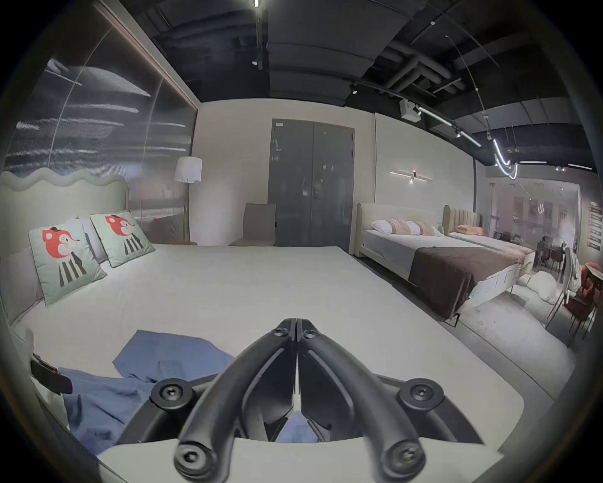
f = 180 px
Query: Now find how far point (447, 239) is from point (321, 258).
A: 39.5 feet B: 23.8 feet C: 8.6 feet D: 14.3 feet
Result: C
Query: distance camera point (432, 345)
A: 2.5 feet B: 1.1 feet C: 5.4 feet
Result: B
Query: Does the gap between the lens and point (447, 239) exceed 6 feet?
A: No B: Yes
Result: B
